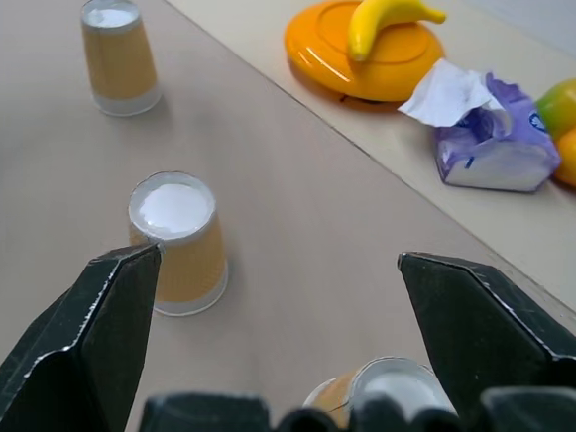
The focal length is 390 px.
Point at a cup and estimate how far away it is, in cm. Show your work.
Location: (123, 76)
Opposite edges: (87, 63), (150, 48)
Size in the image = sqrt((150 - 87)**2 + (63 - 48)**2) = 65 px
True size ~ 5.8 cm
Distance = focal length * true size / size in the image = 390 * 5.8 / 65 = 34.8 cm
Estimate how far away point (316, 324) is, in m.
0.29
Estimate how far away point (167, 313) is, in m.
0.28
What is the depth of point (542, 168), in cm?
35.7
